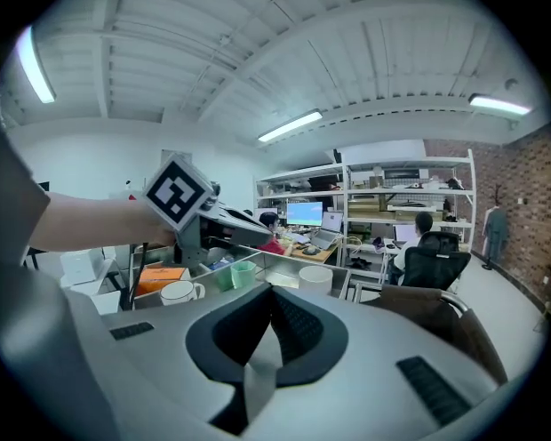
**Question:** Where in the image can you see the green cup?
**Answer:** 243,274

